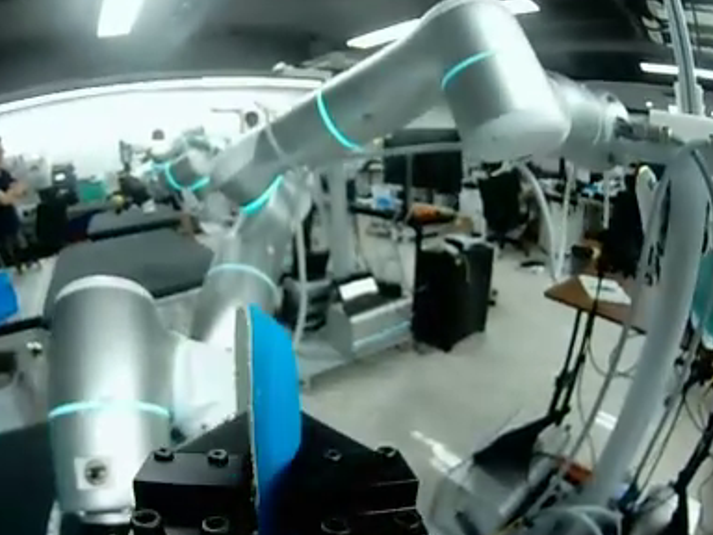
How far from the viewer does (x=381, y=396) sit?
1.83 meters

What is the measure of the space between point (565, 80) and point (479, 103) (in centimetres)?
20.9

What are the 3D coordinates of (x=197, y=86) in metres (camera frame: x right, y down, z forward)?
(-1.956, -2.395, 4.423)

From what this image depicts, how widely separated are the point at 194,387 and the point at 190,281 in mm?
986

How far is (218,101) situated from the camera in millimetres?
4609

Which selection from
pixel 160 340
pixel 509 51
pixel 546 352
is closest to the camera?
pixel 160 340

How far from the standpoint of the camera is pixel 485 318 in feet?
8.17

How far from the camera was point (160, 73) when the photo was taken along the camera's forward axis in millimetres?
3866

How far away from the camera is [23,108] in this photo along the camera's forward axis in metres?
3.13

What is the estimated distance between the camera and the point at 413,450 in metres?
1.47

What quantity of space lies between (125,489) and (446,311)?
2118mm

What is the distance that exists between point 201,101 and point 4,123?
2.60m

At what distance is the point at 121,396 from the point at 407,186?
224.1 centimetres

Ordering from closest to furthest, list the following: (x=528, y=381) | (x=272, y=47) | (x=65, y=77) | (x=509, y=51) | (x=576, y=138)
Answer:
(x=509, y=51) < (x=576, y=138) < (x=528, y=381) < (x=65, y=77) < (x=272, y=47)

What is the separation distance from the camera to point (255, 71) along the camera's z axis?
4540 millimetres

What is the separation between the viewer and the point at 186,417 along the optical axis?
0.984 ft

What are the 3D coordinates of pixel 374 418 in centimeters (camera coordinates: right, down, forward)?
(9.9, 67.0, 167.1)

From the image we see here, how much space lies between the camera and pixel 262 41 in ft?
14.62

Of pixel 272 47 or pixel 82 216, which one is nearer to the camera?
pixel 82 216

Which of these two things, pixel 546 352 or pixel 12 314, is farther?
pixel 546 352

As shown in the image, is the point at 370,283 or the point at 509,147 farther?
the point at 370,283

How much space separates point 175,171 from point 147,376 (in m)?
1.13

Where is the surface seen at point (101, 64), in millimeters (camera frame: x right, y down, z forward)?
(-2854, -2478, 3448)
